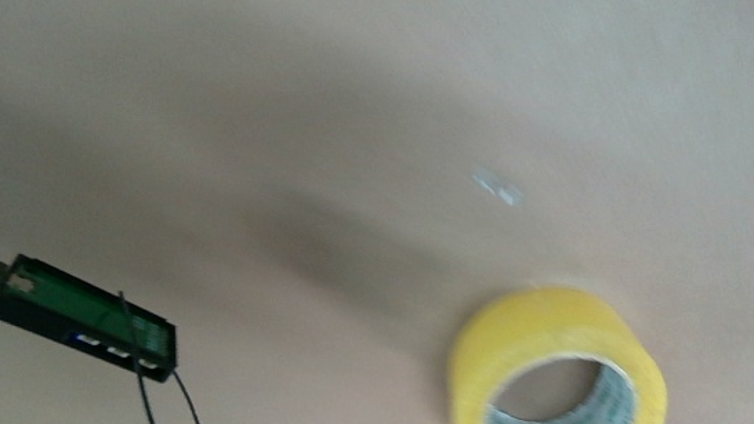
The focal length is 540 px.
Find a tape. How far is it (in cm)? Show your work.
Location: (526, 330)
Edge pixels: (450, 368), (665, 411)
Size in pixels = √((665 - 450)² + (411 - 368)²) = 219 px
Real size ≈ 12.1 cm
Depth = focal length · real size / size in pixels = 540 · 12.1 / 219 = 29.8 cm
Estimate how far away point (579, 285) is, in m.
0.301
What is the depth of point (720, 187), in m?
0.278
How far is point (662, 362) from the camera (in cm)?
31.9
